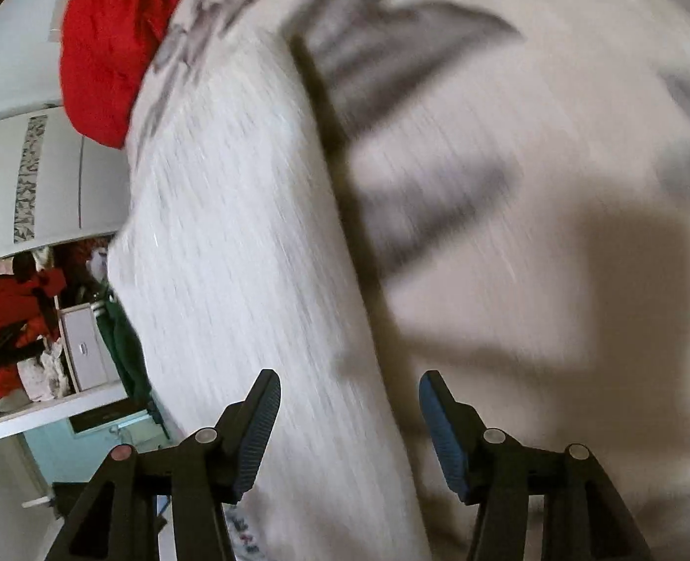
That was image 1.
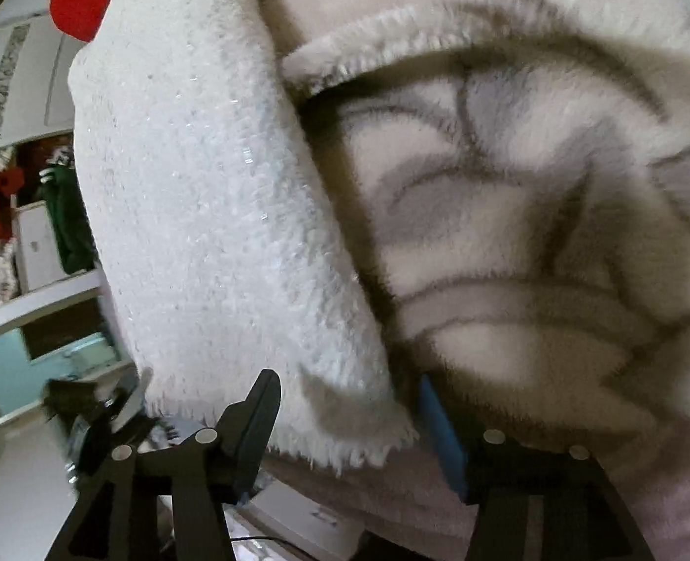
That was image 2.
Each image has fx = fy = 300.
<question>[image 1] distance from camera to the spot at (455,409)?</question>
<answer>0.085 metres from the camera.</answer>
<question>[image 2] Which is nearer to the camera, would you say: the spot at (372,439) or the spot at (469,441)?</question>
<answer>Looks like the spot at (469,441).</answer>
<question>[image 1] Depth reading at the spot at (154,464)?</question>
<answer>0.058 metres.</answer>
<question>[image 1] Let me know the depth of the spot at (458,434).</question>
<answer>Its depth is about 0.074 metres.</answer>
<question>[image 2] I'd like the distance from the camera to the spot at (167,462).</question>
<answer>About 0.058 metres from the camera.</answer>
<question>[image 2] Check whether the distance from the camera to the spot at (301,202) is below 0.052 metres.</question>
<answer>No.</answer>
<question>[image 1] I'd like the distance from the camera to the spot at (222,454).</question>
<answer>Approximately 0.068 metres.</answer>
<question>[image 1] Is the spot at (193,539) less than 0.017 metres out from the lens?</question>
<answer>No.</answer>
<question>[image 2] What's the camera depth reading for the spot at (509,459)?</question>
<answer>The depth is 0.059 metres.</answer>
